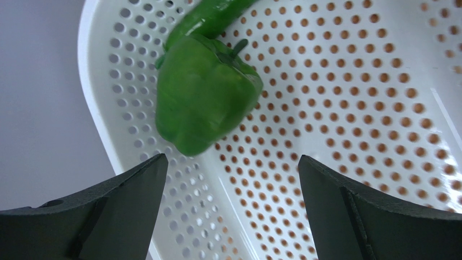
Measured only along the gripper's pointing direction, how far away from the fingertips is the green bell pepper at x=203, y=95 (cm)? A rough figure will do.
Measured along the approach axis, the fingertips are short of the green bell pepper at x=203, y=95 by 3 centimeters.
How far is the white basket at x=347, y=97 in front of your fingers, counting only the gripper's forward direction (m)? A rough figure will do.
The gripper's remaining advance to be level with the white basket at x=347, y=97 is 0.05 meters.
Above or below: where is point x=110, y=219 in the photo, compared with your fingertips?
In the photo, point x=110, y=219 is below the fingertips.
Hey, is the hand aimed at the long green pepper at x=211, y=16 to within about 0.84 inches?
No
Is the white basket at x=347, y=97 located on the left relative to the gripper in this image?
No
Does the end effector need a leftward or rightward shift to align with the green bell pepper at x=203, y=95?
Measured against the claw, the green bell pepper at x=203, y=95 lies left.
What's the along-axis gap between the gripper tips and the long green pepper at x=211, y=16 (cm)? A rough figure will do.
Along where the gripper points, the separation between its tips and the long green pepper at x=211, y=16 is 10 centimeters.
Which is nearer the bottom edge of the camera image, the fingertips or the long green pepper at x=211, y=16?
The fingertips are closer to the bottom edge than the long green pepper at x=211, y=16.
